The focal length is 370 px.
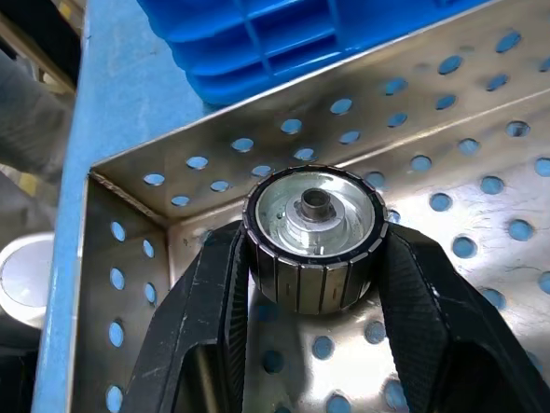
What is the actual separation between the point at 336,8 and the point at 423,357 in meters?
0.098

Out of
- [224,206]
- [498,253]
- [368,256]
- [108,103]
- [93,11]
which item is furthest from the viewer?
[93,11]

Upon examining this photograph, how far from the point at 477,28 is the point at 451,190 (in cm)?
4.6

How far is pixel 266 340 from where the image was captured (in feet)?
0.346

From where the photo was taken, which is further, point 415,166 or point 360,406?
point 415,166

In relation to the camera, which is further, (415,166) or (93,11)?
(93,11)

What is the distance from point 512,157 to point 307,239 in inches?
2.94

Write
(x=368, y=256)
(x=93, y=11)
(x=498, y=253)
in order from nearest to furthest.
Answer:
(x=368, y=256)
(x=498, y=253)
(x=93, y=11)

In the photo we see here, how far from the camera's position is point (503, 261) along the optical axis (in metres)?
0.101

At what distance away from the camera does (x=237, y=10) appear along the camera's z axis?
0.102 m

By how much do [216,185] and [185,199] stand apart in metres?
0.012

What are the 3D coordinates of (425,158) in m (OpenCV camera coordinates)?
(0.050, -0.016, 0.121)

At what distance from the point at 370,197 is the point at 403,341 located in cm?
3.4

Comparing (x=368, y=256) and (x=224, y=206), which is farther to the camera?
(x=224, y=206)

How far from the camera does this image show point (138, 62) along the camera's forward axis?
19.1 cm

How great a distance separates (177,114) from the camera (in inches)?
6.48

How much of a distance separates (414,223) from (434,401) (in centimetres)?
5.8

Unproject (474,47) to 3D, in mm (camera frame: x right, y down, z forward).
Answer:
(54, -43, 99)

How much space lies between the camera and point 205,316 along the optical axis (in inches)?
2.48

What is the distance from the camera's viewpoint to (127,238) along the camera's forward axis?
110 millimetres

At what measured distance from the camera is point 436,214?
112 millimetres

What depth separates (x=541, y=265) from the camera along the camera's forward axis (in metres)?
0.098

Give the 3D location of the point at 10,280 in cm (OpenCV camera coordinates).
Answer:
(-20.3, 5.7, 27.8)
